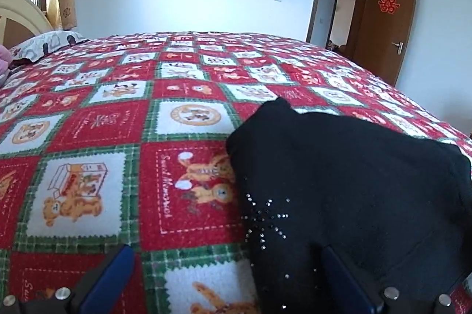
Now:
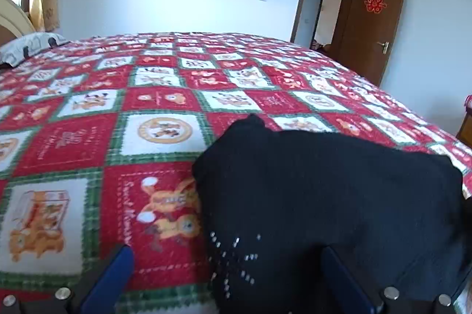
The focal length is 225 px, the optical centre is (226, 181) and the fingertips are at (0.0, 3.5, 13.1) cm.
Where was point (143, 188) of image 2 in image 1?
[179, 161]
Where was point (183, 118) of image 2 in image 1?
[211, 105]
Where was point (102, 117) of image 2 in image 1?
[134, 103]
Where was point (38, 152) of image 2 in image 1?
[72, 132]
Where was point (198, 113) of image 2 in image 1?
[225, 102]
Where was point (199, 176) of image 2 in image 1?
[231, 151]
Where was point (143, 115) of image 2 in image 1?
[174, 102]
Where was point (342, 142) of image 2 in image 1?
[360, 125]
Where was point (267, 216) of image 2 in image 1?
[295, 183]
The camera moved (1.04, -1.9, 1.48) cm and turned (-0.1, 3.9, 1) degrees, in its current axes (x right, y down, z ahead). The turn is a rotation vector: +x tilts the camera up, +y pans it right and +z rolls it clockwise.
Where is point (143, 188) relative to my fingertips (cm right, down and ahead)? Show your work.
In image 1: (179, 161)
Lens distortion: small
Without the rotation = (179, 161) rotated by (0.1, -3.9, -1) degrees = (162, 161)
Disparity in y = 161 - 188 = -27 px
Pixels from centre = 161 - 181 = -20 px
Depth = (focal length * move down - pixels from centre * move ahead) / disparity = (225 * (-1.9) - (-20) * 1.48) / (-27) = (-427.5 - (-29.6)) / (-27) = -397.9 / (-27) = 14.7 cm
Right of the camera ≈ -5.7 cm
Down from the camera ≈ 0.5 cm
Offset = (right, down, depth) - fingertips = (-5.7, 0.5, 14.7) - (0.0, 3.5, 13.1) = (-5.7, -3.0, 1.6) cm
Between the fingers? no
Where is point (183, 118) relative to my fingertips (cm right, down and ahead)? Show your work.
In image 1: (211, 105)
Lens distortion: small
Without the rotation = (211, 105) rotated by (0.1, -3.9, -1) degrees = (194, 104)
Disparity in y = 104 - 118 = -14 px
Pixels from centre = 104 - 181 = -77 px
Depth = (focal length * move down - pixels from centre * move ahead) / disparity = (225 * (-1.9) - (-77) * 1.48) / (-14) = (-427.5 - (-113.96)) / (-14) = -313.54 / (-14) = 22.4 cm
Right of the camera ≈ -4.4 cm
Down from the camera ≈ -6.6 cm
Offset = (right, down, depth) - fingertips = (-4.4, -6.6, 22.4) - (0.0, 3.5, 13.1) = (-4.4, -10.1, 9.3) cm
Between the fingers? no
